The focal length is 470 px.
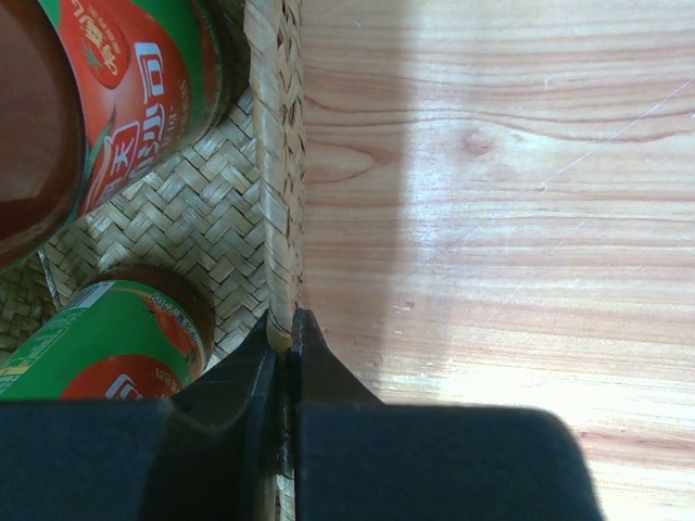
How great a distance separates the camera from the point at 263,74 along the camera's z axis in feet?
0.25

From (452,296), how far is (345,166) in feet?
0.20

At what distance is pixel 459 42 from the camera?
0.13 meters

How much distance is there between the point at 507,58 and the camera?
134 millimetres

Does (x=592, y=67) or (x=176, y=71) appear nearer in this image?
(x=176, y=71)

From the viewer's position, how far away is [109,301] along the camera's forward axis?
0.457ft

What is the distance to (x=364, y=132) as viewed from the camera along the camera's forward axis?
0.14 m

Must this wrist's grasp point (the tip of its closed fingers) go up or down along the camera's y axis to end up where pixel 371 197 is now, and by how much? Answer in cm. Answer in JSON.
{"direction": "up", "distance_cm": 4.0}

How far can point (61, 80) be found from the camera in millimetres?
57

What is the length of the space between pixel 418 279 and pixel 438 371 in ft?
0.14

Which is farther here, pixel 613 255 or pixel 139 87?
pixel 613 255

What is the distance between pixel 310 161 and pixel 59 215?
0.304 ft

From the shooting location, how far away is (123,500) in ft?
0.09

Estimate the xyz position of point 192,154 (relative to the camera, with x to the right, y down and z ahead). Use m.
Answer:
(-0.050, -0.034, 0.147)

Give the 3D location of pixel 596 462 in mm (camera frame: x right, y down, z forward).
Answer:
(102, 83, 199)

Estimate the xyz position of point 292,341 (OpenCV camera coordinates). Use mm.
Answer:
(-13, 19, 110)

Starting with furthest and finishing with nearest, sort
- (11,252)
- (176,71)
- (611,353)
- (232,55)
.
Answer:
(611,353), (232,55), (176,71), (11,252)

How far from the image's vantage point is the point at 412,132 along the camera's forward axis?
0.14 m

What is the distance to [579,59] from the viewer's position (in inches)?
5.27

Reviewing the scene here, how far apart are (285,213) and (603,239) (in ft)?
0.38

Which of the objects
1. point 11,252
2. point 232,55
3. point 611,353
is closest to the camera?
point 11,252

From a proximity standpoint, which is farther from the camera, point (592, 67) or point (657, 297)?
point (657, 297)

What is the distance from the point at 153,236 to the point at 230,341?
1.98 inches

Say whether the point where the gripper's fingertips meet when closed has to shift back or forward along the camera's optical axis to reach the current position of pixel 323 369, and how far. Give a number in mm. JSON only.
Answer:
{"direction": "back", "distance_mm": 55}

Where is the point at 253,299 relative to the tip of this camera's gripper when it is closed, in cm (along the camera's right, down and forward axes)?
(-1.6, -0.5, 2.2)

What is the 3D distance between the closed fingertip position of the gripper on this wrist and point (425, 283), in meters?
0.05
